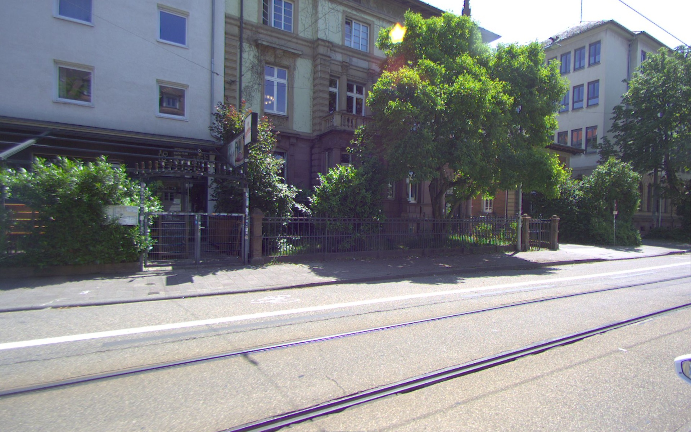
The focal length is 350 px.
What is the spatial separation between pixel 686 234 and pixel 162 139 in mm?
37881

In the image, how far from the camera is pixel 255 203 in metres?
11.4

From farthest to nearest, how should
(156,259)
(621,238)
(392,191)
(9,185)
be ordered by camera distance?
1. (621,238)
2. (392,191)
3. (156,259)
4. (9,185)

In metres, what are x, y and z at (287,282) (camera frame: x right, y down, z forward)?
(-1.44, 1.44, 8.35)

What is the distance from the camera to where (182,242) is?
10912mm

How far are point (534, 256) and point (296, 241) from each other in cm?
954

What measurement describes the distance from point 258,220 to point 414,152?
540 cm

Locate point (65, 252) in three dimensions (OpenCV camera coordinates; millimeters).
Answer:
(-6407, 742, 8033)

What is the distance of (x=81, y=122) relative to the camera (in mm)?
12914

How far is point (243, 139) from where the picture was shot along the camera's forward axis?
32.8 feet

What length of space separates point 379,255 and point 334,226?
2.06 metres

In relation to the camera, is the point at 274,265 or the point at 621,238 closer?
the point at 274,265

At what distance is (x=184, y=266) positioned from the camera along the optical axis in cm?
952

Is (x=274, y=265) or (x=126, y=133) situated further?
(x=126, y=133)

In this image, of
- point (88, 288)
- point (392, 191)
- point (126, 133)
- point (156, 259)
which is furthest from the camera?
point (392, 191)

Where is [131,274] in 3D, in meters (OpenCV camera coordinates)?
(-5.25, 1.30, 8.60)

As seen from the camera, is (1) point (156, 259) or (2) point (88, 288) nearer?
(2) point (88, 288)

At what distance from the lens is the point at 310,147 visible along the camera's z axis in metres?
17.7

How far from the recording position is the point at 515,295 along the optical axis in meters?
6.90

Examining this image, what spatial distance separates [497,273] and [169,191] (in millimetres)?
15573

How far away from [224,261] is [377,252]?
17.4ft

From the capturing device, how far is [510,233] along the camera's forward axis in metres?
17.5

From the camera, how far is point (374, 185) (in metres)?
12.7
